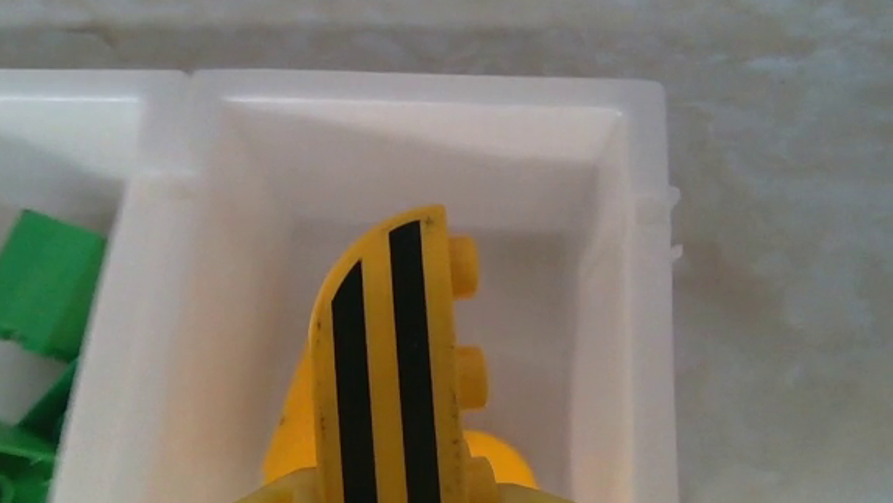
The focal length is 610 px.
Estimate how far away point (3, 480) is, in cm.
16.8
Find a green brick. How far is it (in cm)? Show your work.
Pixel: (35, 295)
Opposite edges: (19, 343), (61, 221)
Size in pixels = √((61 − 19)² + (343 − 221)²) = 129 px
Physical size ≈ 4.1 cm
Distance from the camera = focal length × physical size ÷ size in pixels = 610 × 4.1 ÷ 129 = 19.4 cm
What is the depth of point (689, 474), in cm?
19.2
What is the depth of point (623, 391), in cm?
13.1
